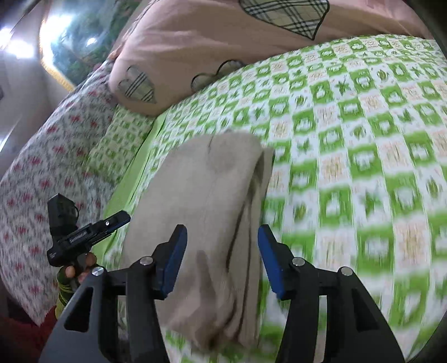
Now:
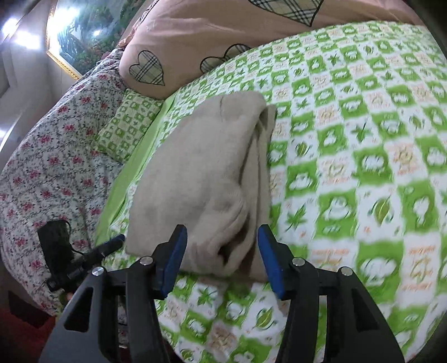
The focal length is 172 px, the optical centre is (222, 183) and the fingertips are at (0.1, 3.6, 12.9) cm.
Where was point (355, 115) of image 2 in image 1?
[366, 175]
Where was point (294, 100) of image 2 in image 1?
[294, 140]
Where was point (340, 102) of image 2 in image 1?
[349, 152]
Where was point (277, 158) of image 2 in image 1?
[272, 219]
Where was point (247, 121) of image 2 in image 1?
[239, 178]
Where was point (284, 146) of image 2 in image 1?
[280, 205]
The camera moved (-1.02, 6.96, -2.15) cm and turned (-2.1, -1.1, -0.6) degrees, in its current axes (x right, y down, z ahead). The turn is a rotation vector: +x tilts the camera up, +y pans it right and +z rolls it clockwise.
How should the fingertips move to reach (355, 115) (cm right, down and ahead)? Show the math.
Match in image 1: (366, 175)
Lens distortion: too large to triangulate
Depth by eye: about 14.7 cm
Right of the camera: about 15.9 cm
Down from the camera: about -8.1 cm
From the fingertips = (right, down, depth) - fingertips = (15.9, -8.1, 14.7) - (0.1, 3.6, 12.9) = (15.8, -11.7, 1.8) cm
If I closed now, would that point be between the fingertips? no
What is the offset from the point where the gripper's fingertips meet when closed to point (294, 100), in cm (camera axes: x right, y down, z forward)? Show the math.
Match in image 1: (294, 140)
Lens distortion: too large to triangulate
Depth by eye: about 24.6 cm
Right of the camera: about 12.1 cm
Down from the camera: about -13.9 cm
From the fingertips = (right, down, depth) - fingertips = (12.1, -13.9, 24.6) - (0.1, 3.6, 12.9) = (12.0, -17.5, 11.7) cm
If I closed now, would that point be between the fingertips? no
